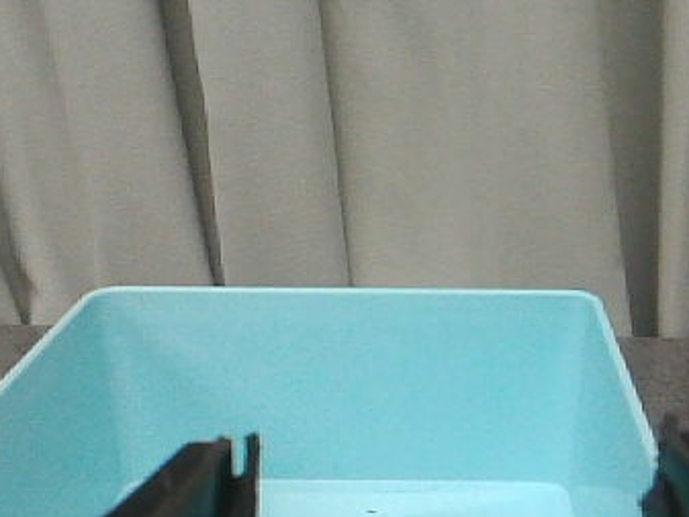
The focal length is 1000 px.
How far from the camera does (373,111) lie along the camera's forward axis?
0.649 metres

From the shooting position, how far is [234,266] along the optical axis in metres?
0.673

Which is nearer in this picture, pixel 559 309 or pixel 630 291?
pixel 559 309

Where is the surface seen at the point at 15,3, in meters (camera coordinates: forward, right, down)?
(0.647, -0.202, -0.158)

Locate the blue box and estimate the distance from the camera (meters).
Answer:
[336, 383], 0.483 meters

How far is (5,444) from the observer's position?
38.5 centimetres

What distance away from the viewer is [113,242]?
0.671 m

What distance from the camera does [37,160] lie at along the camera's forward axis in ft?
2.232

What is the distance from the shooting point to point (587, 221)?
0.637 m

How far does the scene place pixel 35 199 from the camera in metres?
0.689

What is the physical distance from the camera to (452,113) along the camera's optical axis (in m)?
0.633

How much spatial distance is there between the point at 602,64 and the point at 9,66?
14.65 inches

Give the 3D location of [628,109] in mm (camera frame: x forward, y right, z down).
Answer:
(628, 181, -95)

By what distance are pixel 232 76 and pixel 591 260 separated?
0.844 feet

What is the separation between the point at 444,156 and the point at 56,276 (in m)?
0.280

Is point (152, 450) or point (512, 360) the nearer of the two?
point (512, 360)

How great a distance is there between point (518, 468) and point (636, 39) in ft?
0.950

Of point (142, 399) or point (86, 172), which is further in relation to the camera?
point (86, 172)
